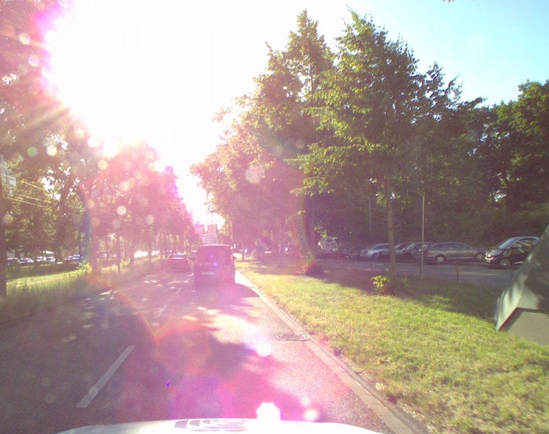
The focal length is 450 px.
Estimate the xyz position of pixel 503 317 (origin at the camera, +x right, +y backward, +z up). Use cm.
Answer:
(349, -761, -158)

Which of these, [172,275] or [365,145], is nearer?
[365,145]

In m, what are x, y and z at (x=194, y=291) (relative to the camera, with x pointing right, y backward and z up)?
(-3.10, -16.59, -2.78)

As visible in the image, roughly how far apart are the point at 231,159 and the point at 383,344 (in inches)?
1004

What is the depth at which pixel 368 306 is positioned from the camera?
10594 mm

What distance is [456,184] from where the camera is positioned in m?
64.2

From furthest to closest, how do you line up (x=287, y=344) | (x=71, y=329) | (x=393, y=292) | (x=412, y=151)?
(x=393, y=292)
(x=412, y=151)
(x=71, y=329)
(x=287, y=344)

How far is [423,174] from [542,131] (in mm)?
14164

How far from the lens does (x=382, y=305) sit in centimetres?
1069

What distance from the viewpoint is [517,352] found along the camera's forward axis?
610 centimetres

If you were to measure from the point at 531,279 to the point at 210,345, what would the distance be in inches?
186

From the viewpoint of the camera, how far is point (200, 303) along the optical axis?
12.9 meters

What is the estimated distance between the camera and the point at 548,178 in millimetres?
61382

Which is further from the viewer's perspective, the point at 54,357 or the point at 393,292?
the point at 393,292

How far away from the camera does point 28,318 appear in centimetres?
975

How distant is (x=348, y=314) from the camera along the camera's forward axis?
943 centimetres

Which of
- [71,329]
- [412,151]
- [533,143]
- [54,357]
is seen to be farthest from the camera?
[533,143]

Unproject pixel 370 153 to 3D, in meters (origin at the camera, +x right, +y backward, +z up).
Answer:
(2.18, -11.42, 1.47)

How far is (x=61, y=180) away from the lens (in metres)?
18.9

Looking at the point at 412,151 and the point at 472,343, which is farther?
the point at 412,151

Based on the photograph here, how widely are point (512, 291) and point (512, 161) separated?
75.8 metres

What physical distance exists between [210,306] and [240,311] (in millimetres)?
1431

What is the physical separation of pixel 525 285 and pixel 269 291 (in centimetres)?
867
